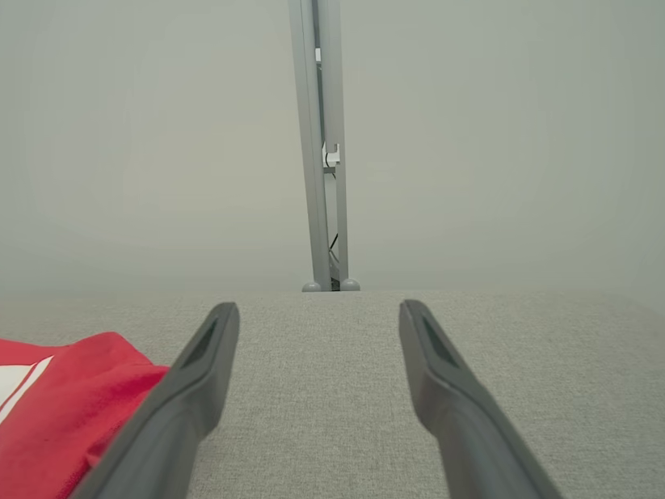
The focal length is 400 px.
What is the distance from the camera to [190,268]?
2.578 feet

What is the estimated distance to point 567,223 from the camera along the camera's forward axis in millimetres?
734

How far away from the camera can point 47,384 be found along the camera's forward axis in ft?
0.756

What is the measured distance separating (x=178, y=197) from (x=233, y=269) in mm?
170

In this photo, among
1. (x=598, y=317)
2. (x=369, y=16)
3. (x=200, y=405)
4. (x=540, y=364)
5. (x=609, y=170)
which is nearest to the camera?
(x=200, y=405)

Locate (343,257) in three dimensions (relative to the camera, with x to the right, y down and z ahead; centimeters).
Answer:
(1.8, 1.7, 78.8)

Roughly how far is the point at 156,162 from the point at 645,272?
0.927 metres

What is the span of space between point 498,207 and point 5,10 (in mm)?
889

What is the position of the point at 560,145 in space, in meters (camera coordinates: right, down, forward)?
(0.376, -0.172, 0.687)

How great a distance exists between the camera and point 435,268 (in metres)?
0.782

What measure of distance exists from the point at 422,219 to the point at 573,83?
31.0 centimetres

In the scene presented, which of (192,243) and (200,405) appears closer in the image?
(200,405)

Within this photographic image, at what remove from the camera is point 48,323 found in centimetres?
44.3

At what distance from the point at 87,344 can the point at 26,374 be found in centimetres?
4.1

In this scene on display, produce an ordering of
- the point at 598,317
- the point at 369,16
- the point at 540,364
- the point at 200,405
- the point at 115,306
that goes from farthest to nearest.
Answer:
1. the point at 369,16
2. the point at 115,306
3. the point at 598,317
4. the point at 540,364
5. the point at 200,405

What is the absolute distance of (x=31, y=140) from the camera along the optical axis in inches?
27.50

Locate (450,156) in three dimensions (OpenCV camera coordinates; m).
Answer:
(0.200, -0.158, 0.704)

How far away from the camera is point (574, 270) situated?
766mm

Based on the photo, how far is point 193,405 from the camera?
7.4 cm

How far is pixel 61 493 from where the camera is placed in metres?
0.175

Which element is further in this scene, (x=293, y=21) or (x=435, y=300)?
(x=293, y=21)

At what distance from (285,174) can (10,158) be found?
512mm

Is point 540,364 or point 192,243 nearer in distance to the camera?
point 540,364
